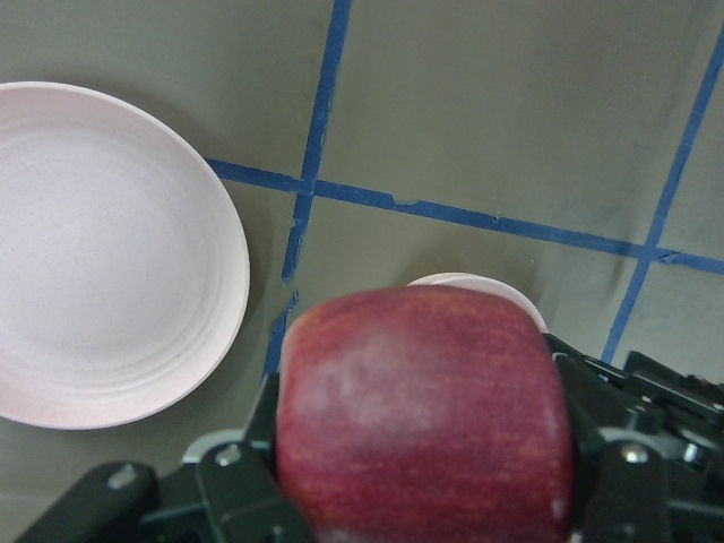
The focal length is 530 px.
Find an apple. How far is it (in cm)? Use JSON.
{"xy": [423, 421], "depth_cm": 11.2}
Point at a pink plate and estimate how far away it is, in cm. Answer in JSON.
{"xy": [125, 255], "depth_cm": 31.4}
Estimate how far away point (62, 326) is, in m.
0.320
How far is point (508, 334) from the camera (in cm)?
12.8
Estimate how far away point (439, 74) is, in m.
0.316
